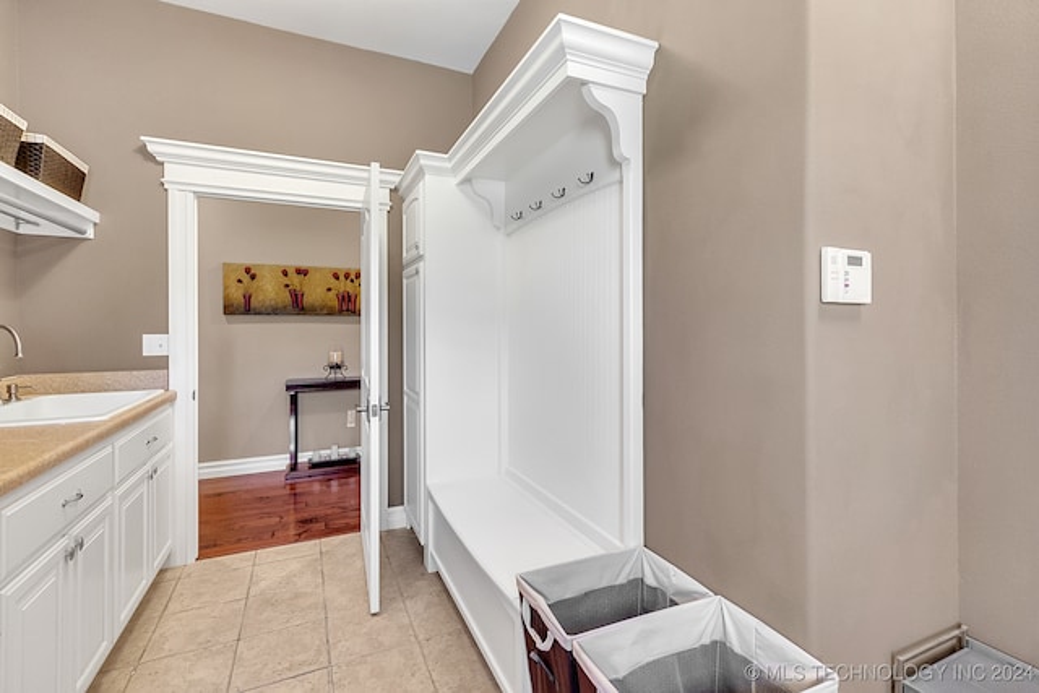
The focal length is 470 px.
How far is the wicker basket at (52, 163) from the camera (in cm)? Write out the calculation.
Edges: (19, 145), (86, 181)
Actual span: about 32.5 cm
Apparent span = sqrt((86 - 19)^2 + (181 - 145)^2) = 76 px
Depth = focal length * actual span / apparent span = 470 * 32.5 / 76 = 201.0 cm
